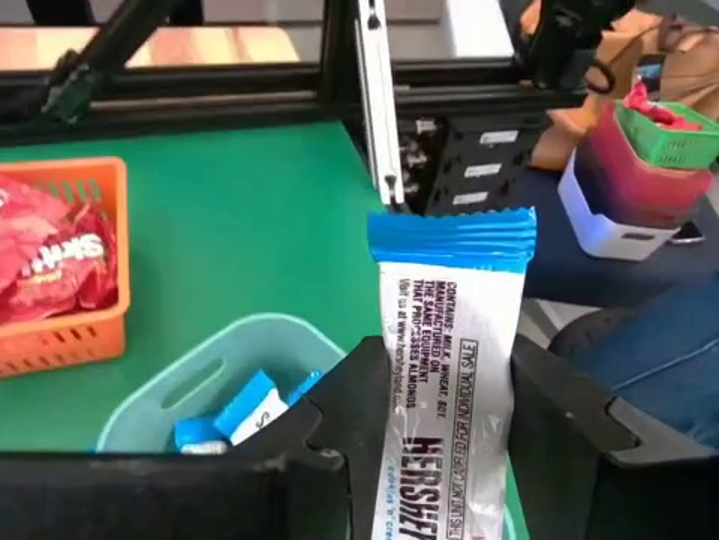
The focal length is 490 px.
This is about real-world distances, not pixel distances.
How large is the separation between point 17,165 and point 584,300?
0.795m

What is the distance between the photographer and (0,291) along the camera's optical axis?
235 mm

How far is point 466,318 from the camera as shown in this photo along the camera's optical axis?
9.6cm

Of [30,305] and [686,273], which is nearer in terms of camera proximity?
[30,305]

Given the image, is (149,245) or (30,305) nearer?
(30,305)

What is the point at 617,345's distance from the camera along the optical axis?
458mm

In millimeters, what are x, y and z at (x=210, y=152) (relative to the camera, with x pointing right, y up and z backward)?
(-117, 93, -388)

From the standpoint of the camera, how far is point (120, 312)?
8.82 inches

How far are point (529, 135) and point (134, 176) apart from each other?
0.386m

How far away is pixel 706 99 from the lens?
0.872 m

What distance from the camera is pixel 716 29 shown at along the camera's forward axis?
858 mm

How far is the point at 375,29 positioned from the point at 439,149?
16.0 cm

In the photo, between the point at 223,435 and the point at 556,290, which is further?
the point at 556,290

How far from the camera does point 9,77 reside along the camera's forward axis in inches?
13.71

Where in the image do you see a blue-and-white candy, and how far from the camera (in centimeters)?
(447,345), 9.7 centimeters

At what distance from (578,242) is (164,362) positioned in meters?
0.721

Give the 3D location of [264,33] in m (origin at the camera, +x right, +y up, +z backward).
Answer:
(-0.101, 0.251, -0.521)

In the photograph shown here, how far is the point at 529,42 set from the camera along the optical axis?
49.8cm
